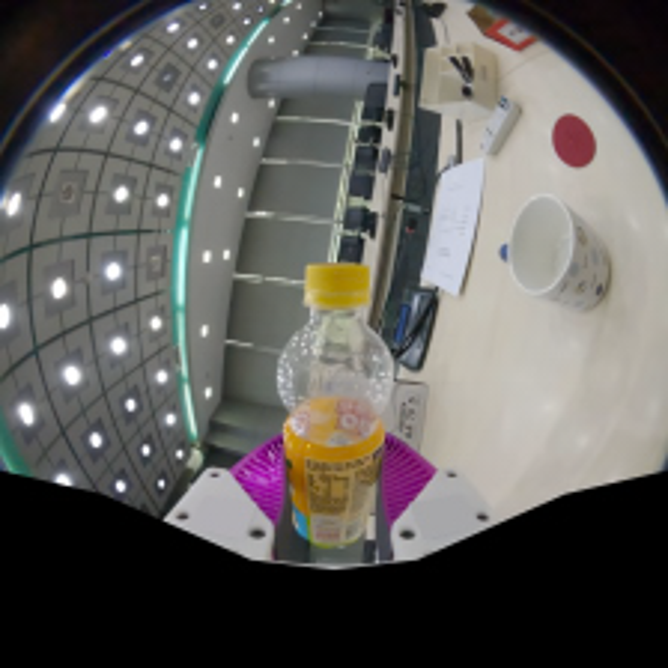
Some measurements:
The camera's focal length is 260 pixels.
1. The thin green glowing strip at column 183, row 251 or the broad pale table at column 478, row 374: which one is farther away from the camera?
The thin green glowing strip
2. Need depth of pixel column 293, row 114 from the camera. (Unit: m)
4.563 m
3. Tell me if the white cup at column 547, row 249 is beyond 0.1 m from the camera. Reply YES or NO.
YES
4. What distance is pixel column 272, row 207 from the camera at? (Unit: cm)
494.2 cm
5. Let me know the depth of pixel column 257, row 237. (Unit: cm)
502.1 cm
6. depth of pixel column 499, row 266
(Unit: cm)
33.0 cm
